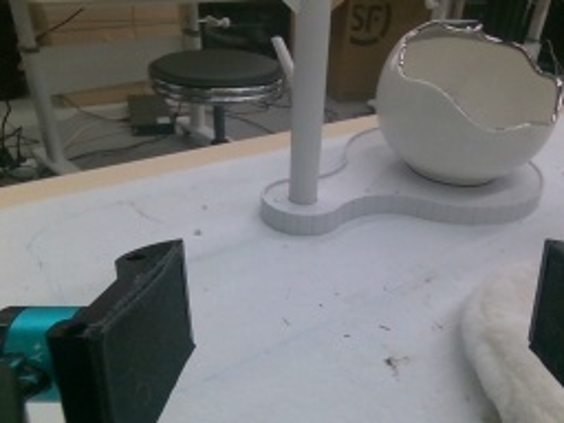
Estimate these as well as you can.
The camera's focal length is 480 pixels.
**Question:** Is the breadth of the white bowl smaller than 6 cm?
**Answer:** no

